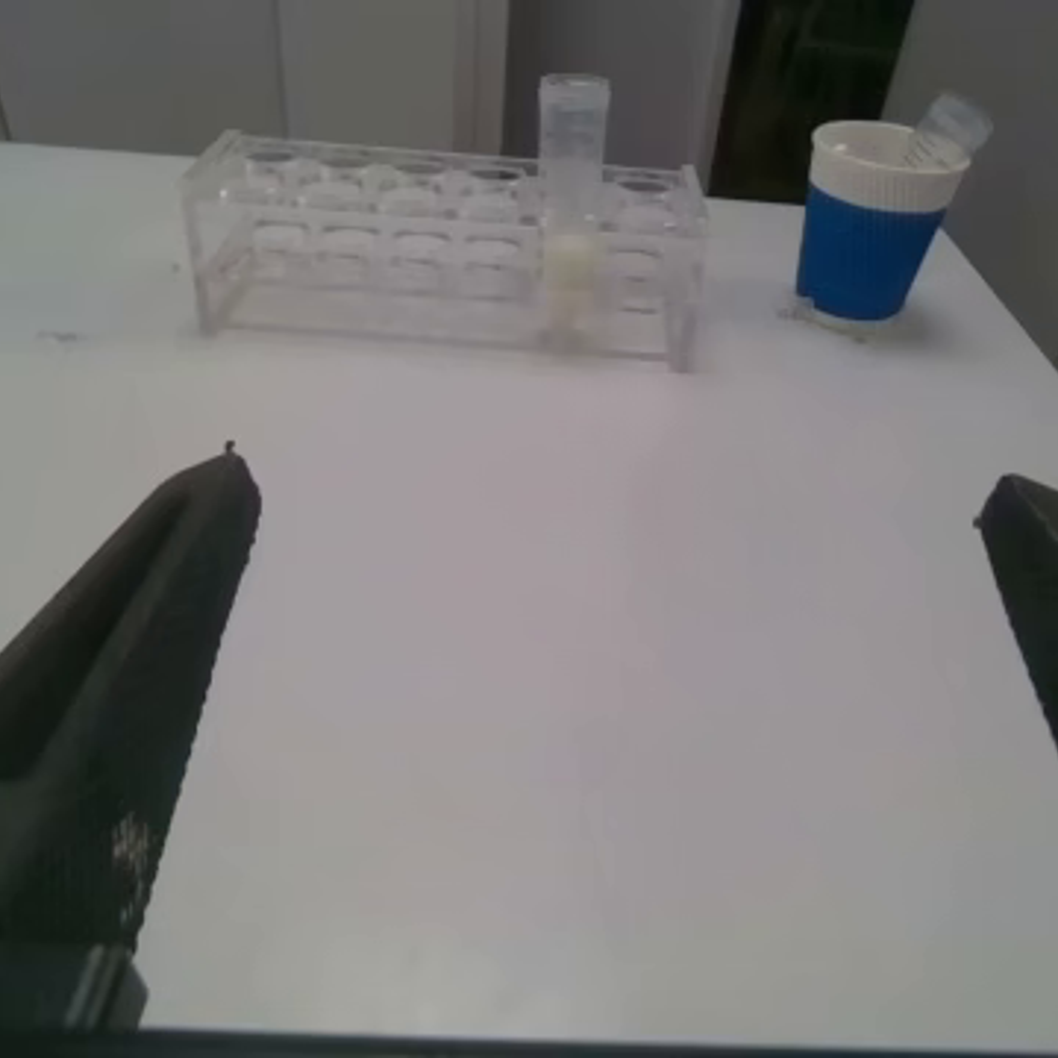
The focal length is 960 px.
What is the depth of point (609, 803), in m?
0.268
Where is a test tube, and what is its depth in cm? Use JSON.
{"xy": [571, 221], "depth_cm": 43.7}
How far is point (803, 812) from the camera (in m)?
0.269
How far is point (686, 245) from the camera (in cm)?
44.3
